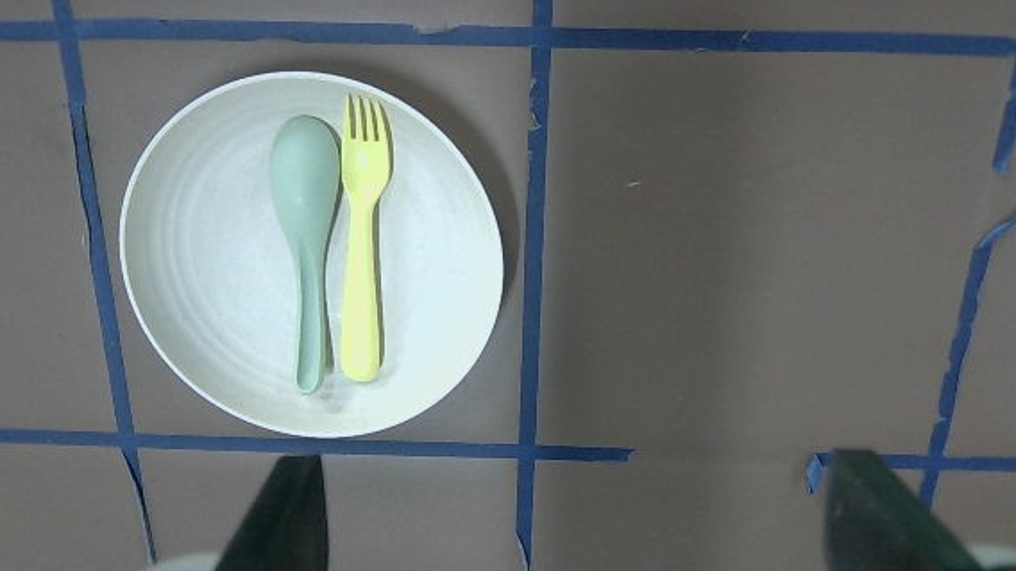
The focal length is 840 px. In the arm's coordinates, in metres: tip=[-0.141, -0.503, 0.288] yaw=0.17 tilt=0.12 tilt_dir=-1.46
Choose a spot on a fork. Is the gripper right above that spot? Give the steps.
Fork: pixel (365, 145)
Going straight down, the gripper lands at: (551, 163)
Gap right in the image: about -0.092 m
Gap up in the image: about 0.013 m
Image right, in the arm's axes = (cos(yaw), sin(yaw)) = (cos(0.17), sin(0.17)) = (0.986, 0.169)
Image up, in the arm's axes = (-sin(yaw), cos(yaw)) = (-0.169, 0.986)
Move = gap right * image right + gap up * image up = -0.092 * (0.986, 0.169) + 0.013 * (-0.169, 0.986) = (-0.093, -0.003) m
Target = tip + move = (-0.141, -0.503) + (-0.093, -0.003) = (-0.234, -0.506) m
Distance to move = sqrt((-0.093)^2 + (-0.003)^2) = 0.093 m
Lined up (within 0.02 m)? 0.093 >= 0.02, so no
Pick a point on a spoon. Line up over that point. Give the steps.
Spoon: pixel (306, 158)
Going straight down, the gripper lands at: (551, 163)
Gap right in the image: about -0.121 m
Gap up in the image: about 0.008 m
Image right, in the arm's axes = (cos(yaw), sin(yaw)) = (cos(0.17), sin(0.17)) = (0.986, 0.169)
Image up, in the arm's axes = (-sin(yaw), cos(yaw)) = (-0.169, 0.986)
Move = gap right * image right + gap up * image up = -0.121 * (0.986, 0.169) + 0.008 * (-0.169, 0.986) = (-0.121, -0.013) m
Target = tip + move = (-0.141, -0.503) + (-0.121, -0.013) = (-0.262, -0.516) m
Distance to move = sqrt((-0.121)^2 + (-0.013)^2) = 0.122 m
Lined up already (within 0.02 m)? 0.122 >= 0.02, so no
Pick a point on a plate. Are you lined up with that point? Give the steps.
Plate: pixel (206, 262)
Going straight down, the gripper lands at: (551, 163)
Gap right in the image: about -0.185 m
Gap up in the image: about -0.050 m
Image right, in the arm's axes = (cos(yaw), sin(yaw)) = (cos(0.17), sin(0.17)) = (0.986, 0.169)
Image up, in the arm's axes = (-sin(yaw), cos(yaw)) = (-0.169, 0.986)
Move = gap right * image right + gap up * image up = -0.185 * (0.986, 0.169) + (-0.050) * (-0.169, 0.986) = (-0.174, -0.081) m
Target = tip + move = (-0.141, -0.503) + (-0.174, -0.081) = (-0.315, -0.584) m
Distance to move = sqrt((-0.174)^2 + (-0.081)^2) = 0.192 m
Lined up (within 0.02 m)? 0.192 >= 0.02, so no
